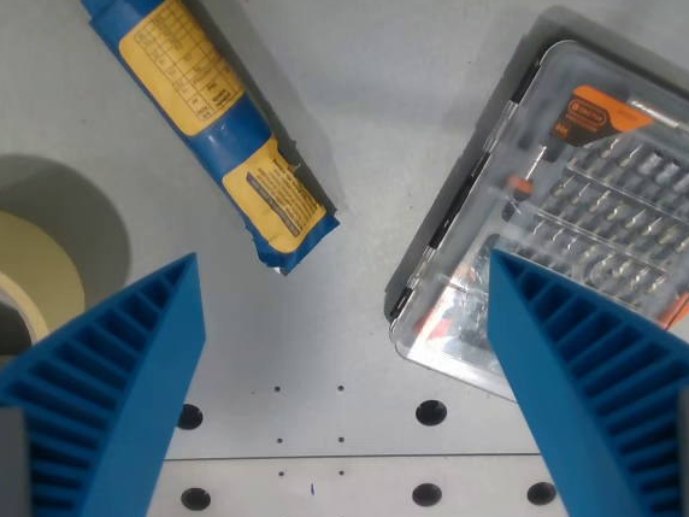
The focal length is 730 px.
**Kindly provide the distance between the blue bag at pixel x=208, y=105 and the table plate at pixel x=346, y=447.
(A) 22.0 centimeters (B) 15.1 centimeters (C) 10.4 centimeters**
(A)

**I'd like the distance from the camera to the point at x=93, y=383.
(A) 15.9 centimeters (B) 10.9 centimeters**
(B)

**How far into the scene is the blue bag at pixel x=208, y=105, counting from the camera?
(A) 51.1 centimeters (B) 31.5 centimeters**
(B)

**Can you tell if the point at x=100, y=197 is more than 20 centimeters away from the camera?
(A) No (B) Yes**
(B)

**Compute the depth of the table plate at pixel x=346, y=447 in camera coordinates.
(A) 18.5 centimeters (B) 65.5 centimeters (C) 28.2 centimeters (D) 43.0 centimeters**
(D)

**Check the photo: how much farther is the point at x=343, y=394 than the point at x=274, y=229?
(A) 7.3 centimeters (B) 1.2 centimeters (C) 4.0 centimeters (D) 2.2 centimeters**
(A)

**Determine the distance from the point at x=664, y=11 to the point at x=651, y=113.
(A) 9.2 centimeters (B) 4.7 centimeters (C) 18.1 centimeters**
(B)

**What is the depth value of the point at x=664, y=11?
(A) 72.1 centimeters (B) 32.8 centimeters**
(B)

